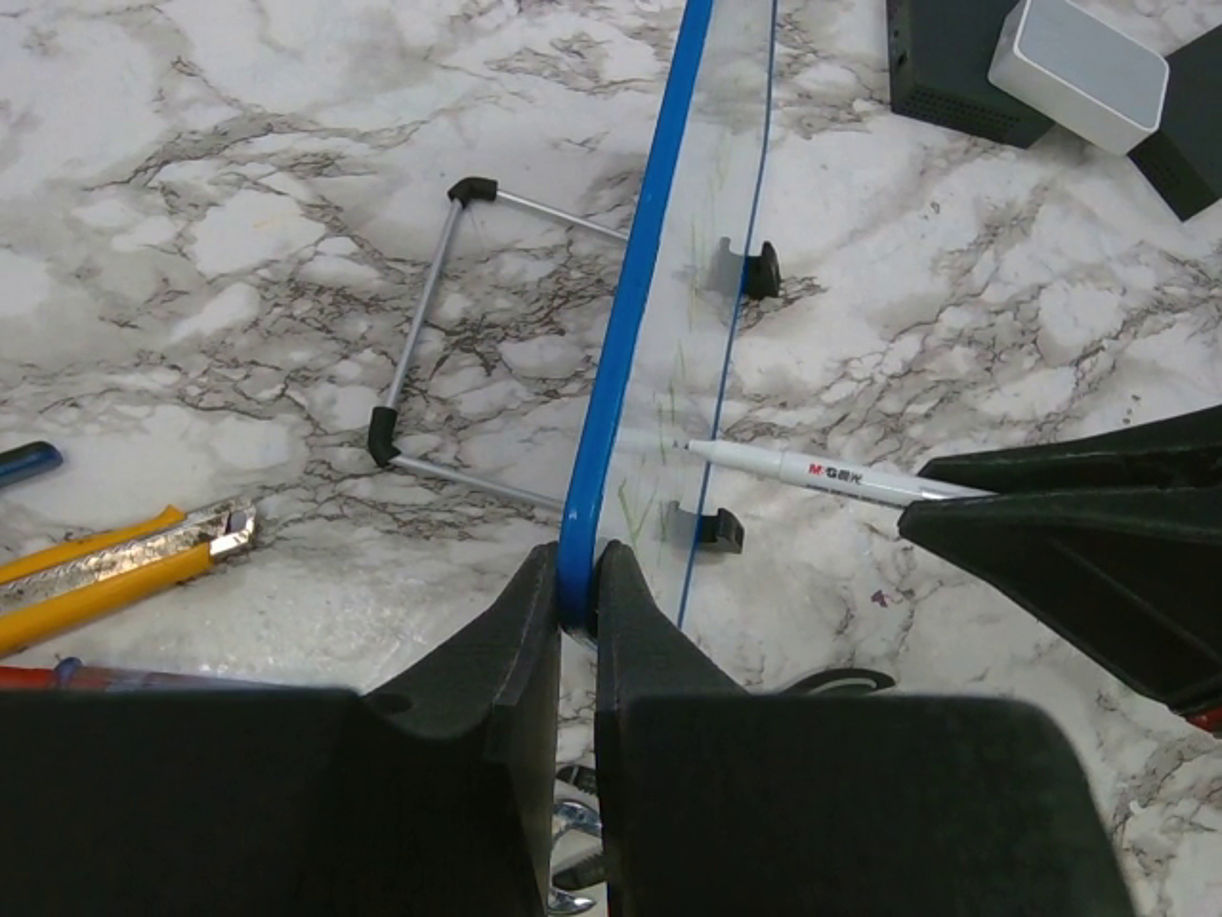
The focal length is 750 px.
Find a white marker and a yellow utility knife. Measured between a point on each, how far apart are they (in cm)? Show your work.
White marker: at (833, 476), depth ≈ 21.5 cm
Yellow utility knife: at (62, 587), depth ≈ 27.9 cm
Offset across the image ≈ 27.5 cm
Depth offset = 27.9 − 21.5 = 6.4 cm
Straight-line distance = √(offset across the image² + depth offset²) = √(27.5² + 6.4²) = 28.2 cm
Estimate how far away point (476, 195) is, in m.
0.376
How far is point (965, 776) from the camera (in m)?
0.032
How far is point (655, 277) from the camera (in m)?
0.146
